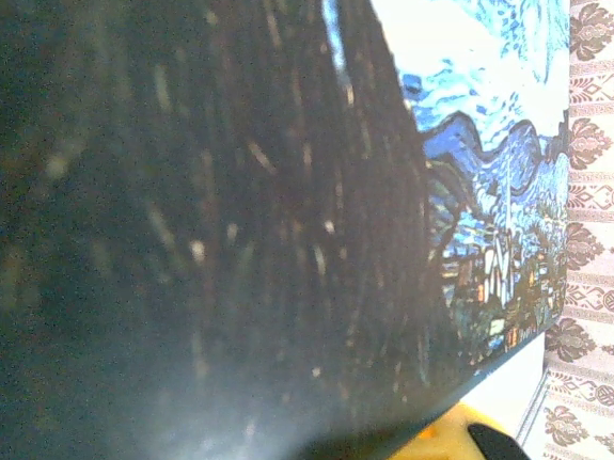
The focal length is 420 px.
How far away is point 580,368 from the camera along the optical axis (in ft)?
1.93

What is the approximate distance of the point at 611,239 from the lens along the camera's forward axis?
0.54 metres

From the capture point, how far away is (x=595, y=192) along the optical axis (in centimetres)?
54.7

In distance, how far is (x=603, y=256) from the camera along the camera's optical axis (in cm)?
55.1

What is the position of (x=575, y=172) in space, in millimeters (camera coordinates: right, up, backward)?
(364, 78, -558)

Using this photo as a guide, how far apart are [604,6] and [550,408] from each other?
56.0 cm

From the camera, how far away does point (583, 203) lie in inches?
21.92

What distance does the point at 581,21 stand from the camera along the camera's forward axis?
0.53 metres

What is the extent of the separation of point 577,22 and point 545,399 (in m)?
0.53

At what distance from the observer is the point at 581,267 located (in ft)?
1.87

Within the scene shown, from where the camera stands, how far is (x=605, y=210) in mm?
543

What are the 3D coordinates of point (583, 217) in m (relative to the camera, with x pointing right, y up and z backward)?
(0.377, 0.018, -0.559)

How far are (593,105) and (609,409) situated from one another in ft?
1.37

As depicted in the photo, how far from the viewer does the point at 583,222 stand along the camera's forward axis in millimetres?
560

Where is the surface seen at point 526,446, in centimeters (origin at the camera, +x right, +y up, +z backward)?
(28.6, -28.2, -53.4)
